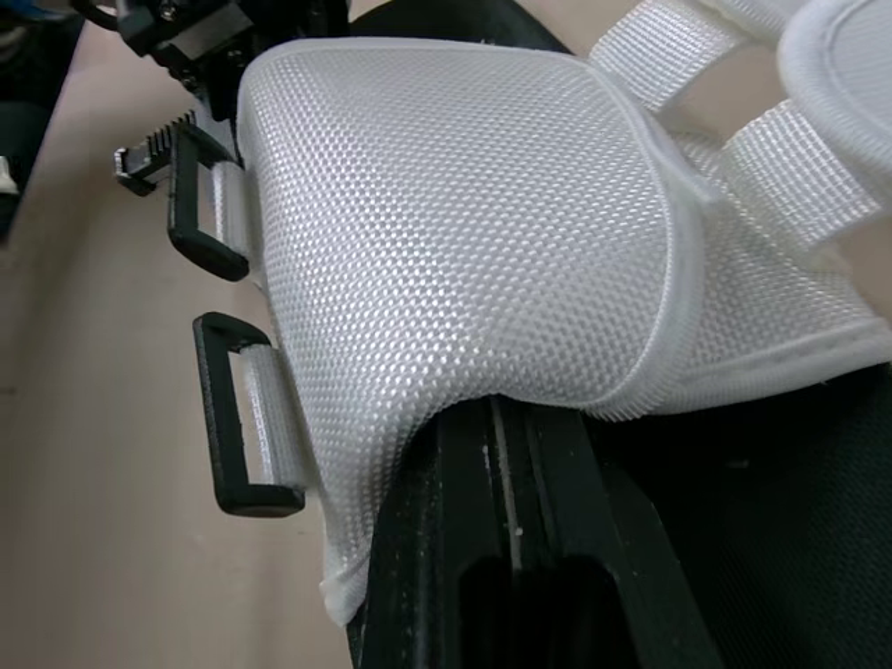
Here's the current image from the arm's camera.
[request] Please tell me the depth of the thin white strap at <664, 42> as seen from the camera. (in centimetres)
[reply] About 11.9 cm from the camera.
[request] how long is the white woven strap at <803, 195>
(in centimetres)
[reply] It's 2.6 cm long.
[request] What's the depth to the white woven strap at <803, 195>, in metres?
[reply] Close to 0.093 m.
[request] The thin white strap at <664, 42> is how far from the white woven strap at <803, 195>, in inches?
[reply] 1.9 in
